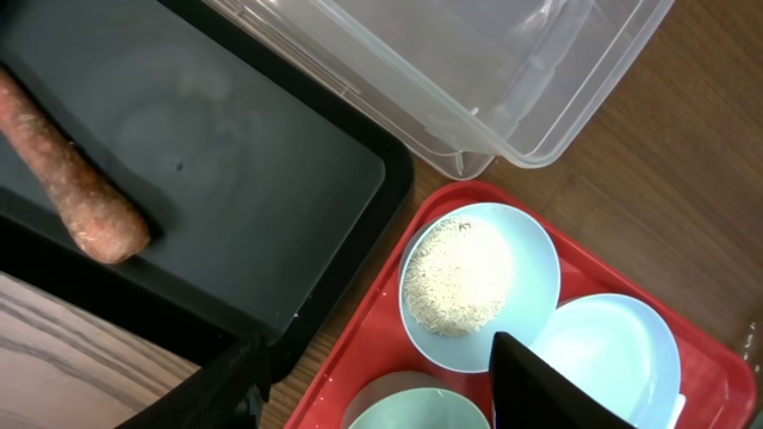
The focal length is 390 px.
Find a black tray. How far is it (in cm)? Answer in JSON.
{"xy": [236, 274], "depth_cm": 27.2}
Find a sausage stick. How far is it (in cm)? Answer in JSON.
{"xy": [104, 222], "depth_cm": 22.1}
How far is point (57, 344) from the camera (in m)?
0.254
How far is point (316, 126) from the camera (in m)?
0.271
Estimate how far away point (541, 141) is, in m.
0.207
